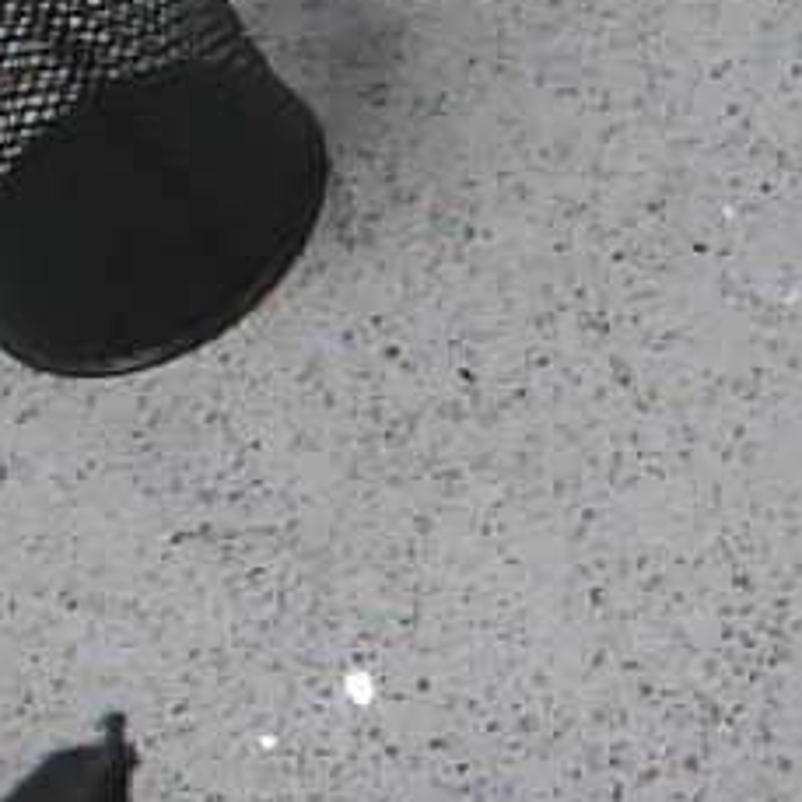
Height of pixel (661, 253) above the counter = 0.0 cm
